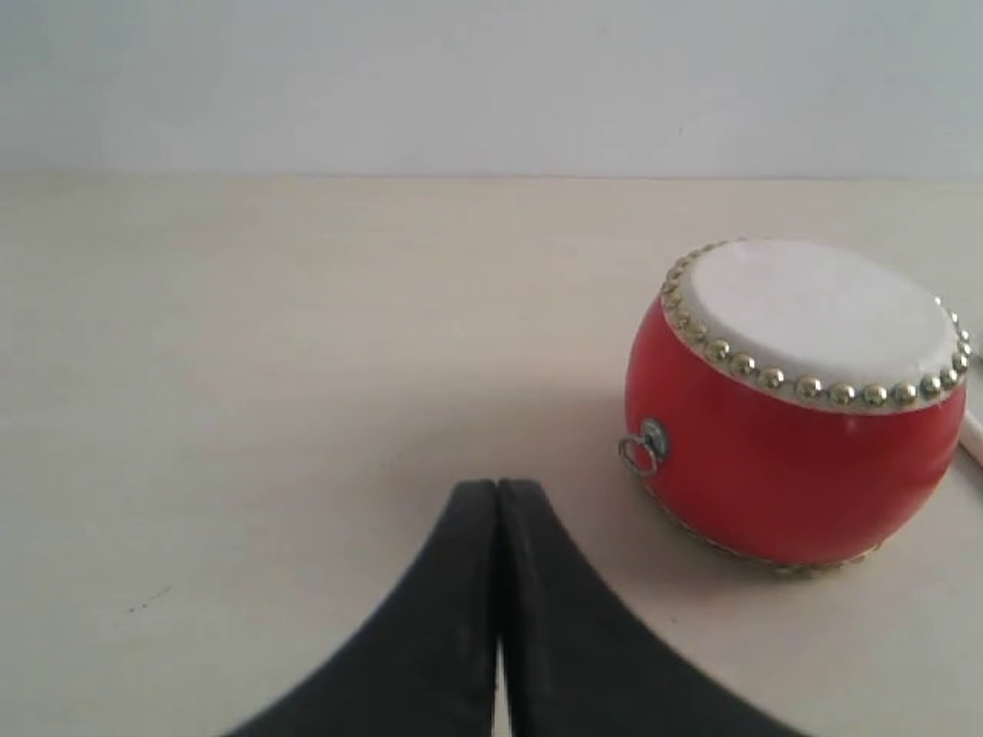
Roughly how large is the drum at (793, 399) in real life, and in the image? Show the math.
Physical size ≈ 14.6 cm
Opposite edges: (759, 560), (826, 246)
Apparent size = √((826 - 759)² + (560 - 246)²) = 321 px
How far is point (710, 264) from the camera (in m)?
0.34
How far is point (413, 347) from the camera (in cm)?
46.4
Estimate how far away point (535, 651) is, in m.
0.07
